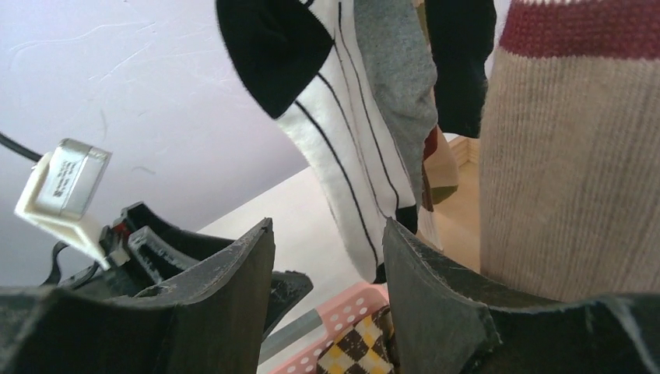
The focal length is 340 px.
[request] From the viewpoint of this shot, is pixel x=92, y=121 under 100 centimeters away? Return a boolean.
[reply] True
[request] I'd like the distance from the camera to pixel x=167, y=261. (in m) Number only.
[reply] 0.175
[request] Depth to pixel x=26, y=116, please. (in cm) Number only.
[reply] 46.1
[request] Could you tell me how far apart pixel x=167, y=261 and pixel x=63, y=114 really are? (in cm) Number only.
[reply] 45.5
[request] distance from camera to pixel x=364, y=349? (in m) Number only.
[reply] 0.301
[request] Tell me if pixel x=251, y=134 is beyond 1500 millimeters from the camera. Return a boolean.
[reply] False
